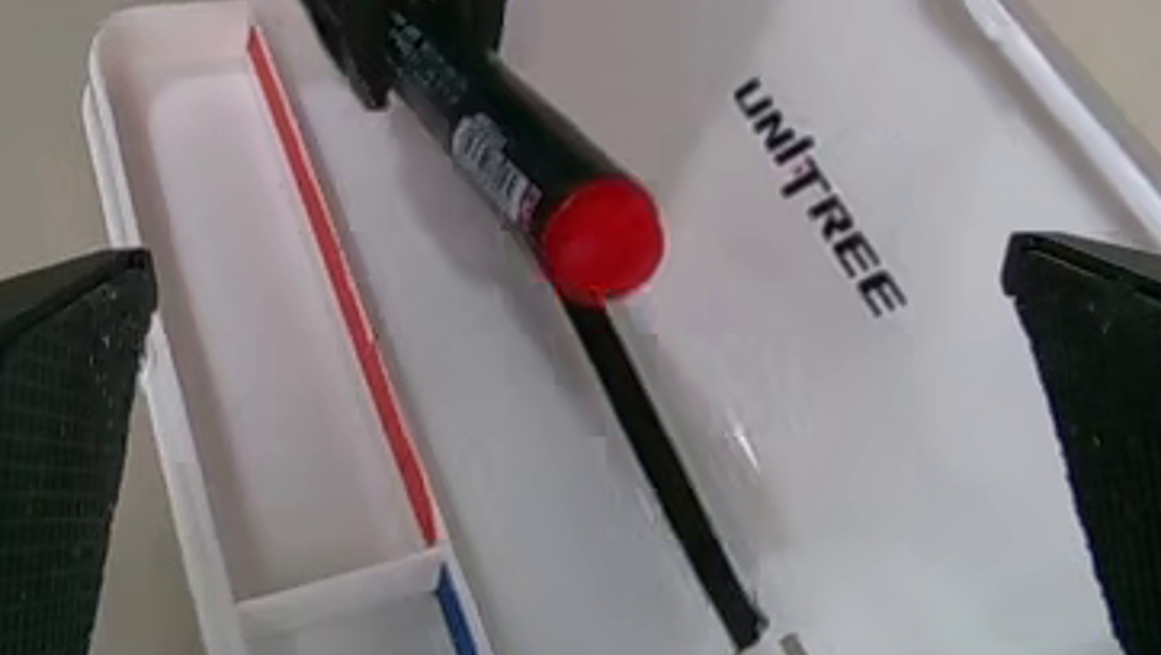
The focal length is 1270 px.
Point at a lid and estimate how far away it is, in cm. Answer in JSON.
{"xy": [742, 4], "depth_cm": 25.4}
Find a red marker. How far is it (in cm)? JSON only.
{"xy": [543, 178], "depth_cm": 21.3}
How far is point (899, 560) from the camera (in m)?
0.223
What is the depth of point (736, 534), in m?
0.244
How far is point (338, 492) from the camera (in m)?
0.234
